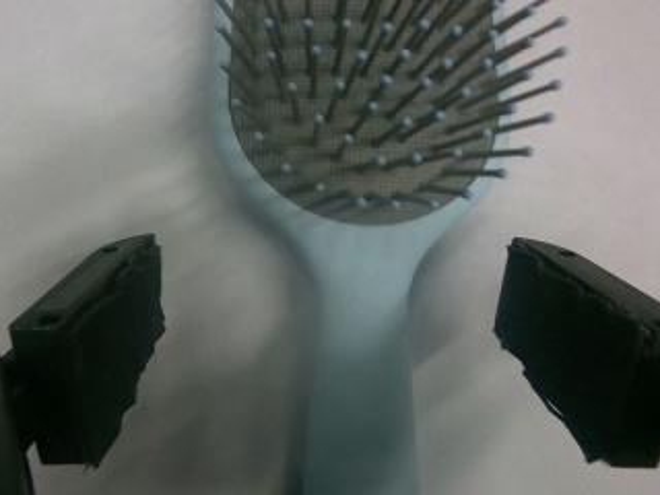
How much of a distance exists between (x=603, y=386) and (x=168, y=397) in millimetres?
90

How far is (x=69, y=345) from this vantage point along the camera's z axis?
5.7cm

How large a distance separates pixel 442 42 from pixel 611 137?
77 millimetres

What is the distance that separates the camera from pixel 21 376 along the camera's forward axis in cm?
5.7

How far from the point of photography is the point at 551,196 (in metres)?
0.128

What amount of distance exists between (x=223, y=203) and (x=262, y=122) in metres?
0.035

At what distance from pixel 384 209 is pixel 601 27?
3.77 inches

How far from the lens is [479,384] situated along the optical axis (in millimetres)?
119

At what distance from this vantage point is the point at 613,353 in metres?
0.069

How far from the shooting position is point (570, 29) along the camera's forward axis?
5.32 inches

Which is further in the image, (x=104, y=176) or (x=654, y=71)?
(x=654, y=71)

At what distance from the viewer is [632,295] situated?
0.073 m

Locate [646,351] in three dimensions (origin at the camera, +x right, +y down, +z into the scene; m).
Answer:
(0.043, 0.014, 0.065)

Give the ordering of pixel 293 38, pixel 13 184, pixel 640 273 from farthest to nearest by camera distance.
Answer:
pixel 640 273 > pixel 13 184 > pixel 293 38

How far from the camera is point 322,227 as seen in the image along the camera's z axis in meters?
0.097

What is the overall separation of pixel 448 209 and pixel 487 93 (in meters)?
0.023

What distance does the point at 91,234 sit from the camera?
0.108m

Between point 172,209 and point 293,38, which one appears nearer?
point 293,38

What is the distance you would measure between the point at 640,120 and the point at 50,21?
166 mm

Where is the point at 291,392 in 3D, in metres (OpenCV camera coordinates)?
(-0.010, 0.036, 0.111)

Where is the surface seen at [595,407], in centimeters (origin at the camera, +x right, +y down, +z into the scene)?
(4.1, 2.5, 7.3)

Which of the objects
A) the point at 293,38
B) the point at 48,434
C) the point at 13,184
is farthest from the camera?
the point at 13,184

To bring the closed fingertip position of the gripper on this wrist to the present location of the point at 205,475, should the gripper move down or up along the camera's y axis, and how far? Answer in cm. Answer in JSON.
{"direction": "down", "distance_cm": 4.8}

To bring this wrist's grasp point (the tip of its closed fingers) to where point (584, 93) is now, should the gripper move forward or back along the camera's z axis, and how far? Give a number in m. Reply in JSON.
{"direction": "forward", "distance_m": 0.019}

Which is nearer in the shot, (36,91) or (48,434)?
(48,434)

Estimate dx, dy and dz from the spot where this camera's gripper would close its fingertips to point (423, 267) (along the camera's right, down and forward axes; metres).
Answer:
(0.025, -0.002, 0.006)

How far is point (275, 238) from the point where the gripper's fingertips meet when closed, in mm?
17
